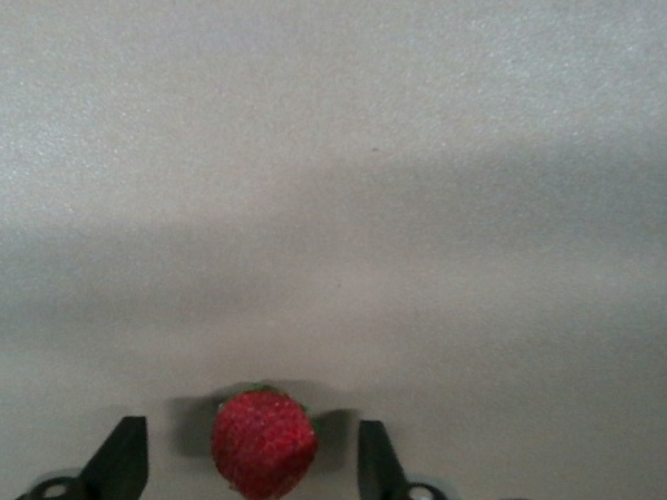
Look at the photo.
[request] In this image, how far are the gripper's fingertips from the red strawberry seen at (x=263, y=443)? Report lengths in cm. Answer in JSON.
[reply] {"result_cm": 3.2}
